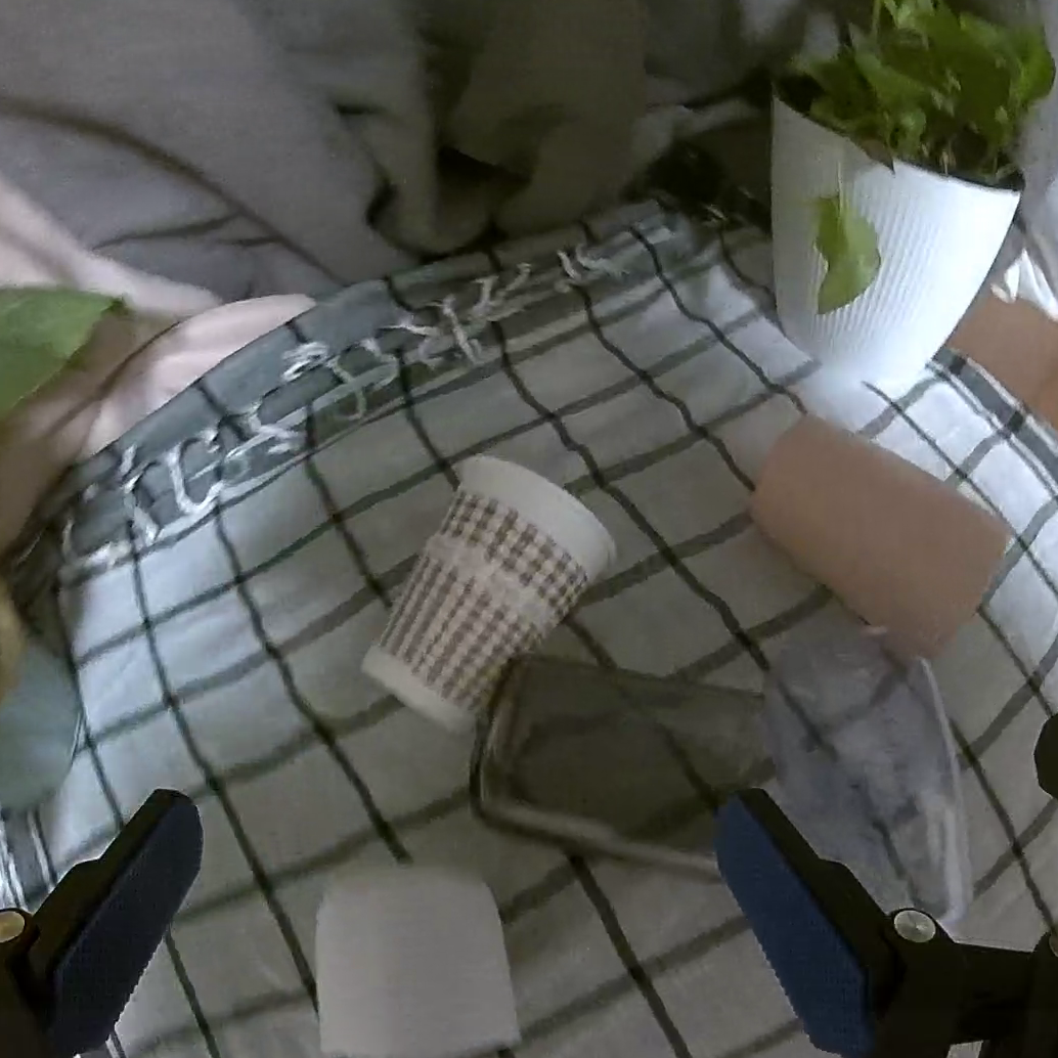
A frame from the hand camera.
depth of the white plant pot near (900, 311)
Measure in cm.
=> 24.4
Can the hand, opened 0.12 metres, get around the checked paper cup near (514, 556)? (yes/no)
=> yes
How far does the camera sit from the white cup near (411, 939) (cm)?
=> 17.8
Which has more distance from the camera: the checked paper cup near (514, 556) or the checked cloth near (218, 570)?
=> checked cloth
